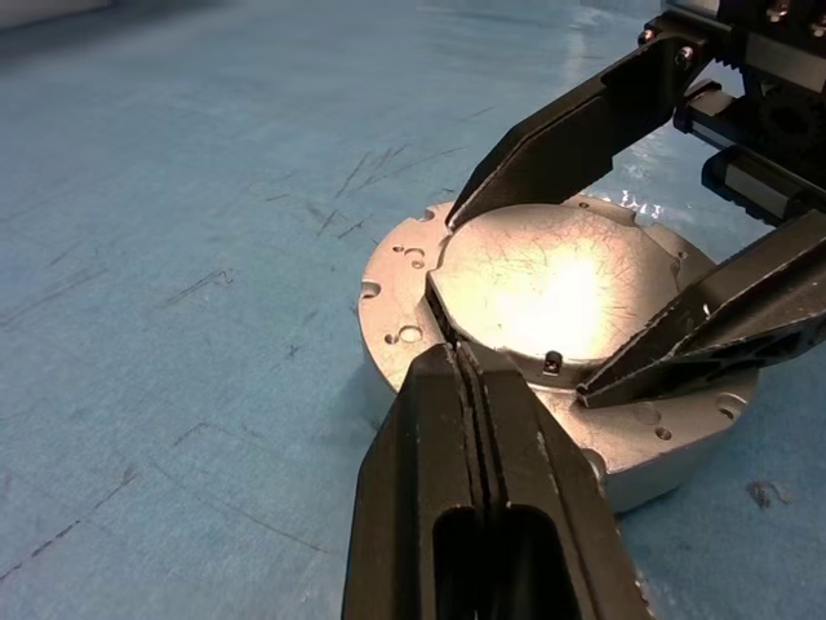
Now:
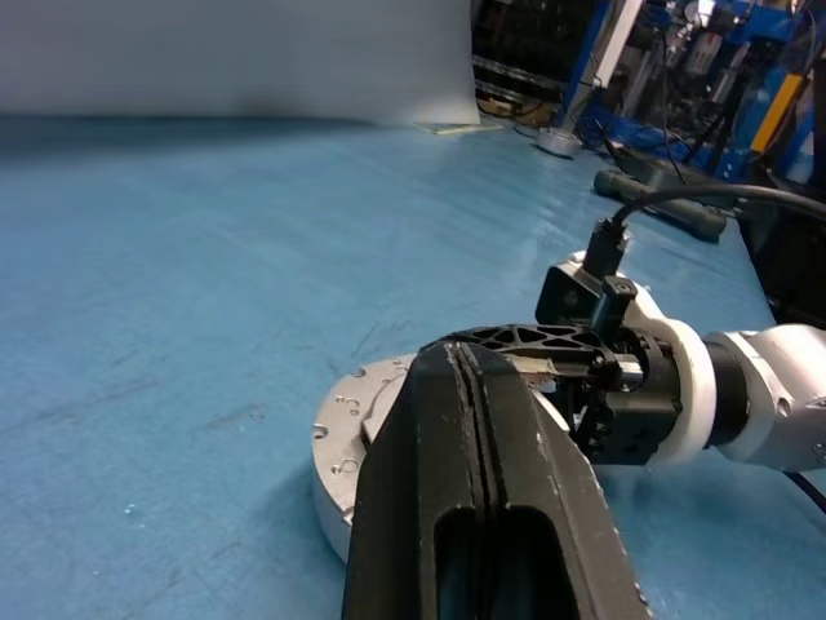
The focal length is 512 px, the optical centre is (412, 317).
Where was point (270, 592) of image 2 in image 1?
[248, 471]
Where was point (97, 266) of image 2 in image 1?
[35, 169]
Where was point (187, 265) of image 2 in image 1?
[137, 145]
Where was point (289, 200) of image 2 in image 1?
[253, 56]
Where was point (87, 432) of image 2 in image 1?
[24, 337]
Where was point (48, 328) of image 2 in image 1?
out of view
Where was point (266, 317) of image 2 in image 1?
[230, 176]
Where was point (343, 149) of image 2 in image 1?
out of view
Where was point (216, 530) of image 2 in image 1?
[178, 413]
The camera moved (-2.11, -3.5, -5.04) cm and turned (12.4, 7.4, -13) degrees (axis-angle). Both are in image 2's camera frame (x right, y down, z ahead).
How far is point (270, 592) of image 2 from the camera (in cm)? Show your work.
In image 1: (248, 471)
Lens distortion: small
Without the rotation = (248, 471) rotated by (-12.4, -7.4, 13) degrees = (103, 558)
Shift in x = 103 - 270 = -167 px
Pixels from centre = 103 - 412 = -309 px
Depth = (focal length · move right - pixels from centre · move ahead) / shift = (512 · (-2.11) - (-309) · (-5.04)) / (-167) = (-1080.32 - 1557.36) / (-167) = -2637.68 / (-167) = 15.8 cm
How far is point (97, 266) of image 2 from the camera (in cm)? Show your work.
In image 1: (35, 169)
Lens distortion: small
Without the rotation = (35, 169) rotated by (-12.4, -7.4, 13) degrees = (-16, 183)
Shift in x = -16 - 97 = -113 px
Pixels from centre = -16 - 412 = -428 px
Depth = (focal length · move right - pixels from centre · move ahead) / shift = (512 · (-2.11) - (-428) · (-5.04)) / (-113) = (-1080.32 - 2157.12) / (-113) = -3237.44 / (-113) = 28.6 cm
